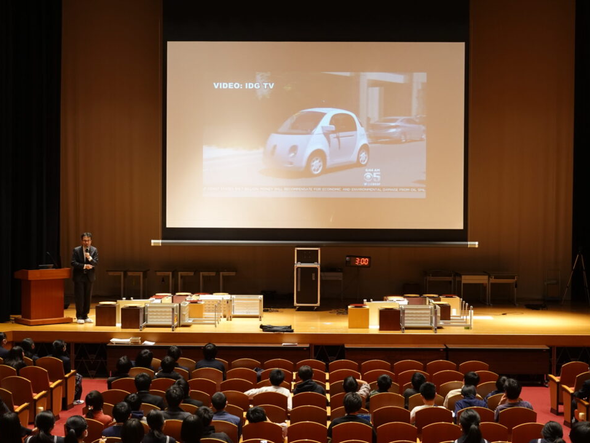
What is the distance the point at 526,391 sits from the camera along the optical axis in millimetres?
9890

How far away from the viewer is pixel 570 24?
14.2 meters

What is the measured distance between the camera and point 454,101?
1283cm

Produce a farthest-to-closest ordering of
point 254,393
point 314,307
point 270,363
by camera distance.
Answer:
point 314,307, point 270,363, point 254,393

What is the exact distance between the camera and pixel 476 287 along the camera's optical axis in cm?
1429

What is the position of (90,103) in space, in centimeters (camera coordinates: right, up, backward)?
(-409, 235, -1440)

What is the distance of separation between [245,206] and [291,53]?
287 centimetres

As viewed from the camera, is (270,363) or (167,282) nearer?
(270,363)

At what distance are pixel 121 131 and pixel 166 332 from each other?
550cm

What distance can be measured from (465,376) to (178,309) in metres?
5.11

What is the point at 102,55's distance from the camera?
47.2ft

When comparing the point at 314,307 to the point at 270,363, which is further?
the point at 314,307

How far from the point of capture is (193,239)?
13017mm

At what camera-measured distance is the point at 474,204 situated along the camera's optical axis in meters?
14.5

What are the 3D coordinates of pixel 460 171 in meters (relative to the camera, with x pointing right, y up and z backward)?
(2.95, 0.88, -12.80)

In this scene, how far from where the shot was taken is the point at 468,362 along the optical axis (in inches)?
339

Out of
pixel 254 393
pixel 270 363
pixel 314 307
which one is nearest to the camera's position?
pixel 254 393

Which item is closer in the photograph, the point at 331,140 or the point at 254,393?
the point at 254,393

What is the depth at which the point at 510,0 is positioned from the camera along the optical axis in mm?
14260

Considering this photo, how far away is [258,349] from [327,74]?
5320 mm

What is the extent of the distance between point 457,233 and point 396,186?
4.51ft

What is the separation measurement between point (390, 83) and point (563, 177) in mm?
4180

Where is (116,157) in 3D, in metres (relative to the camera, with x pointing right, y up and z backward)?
(-3.59, 1.29, -14.46)
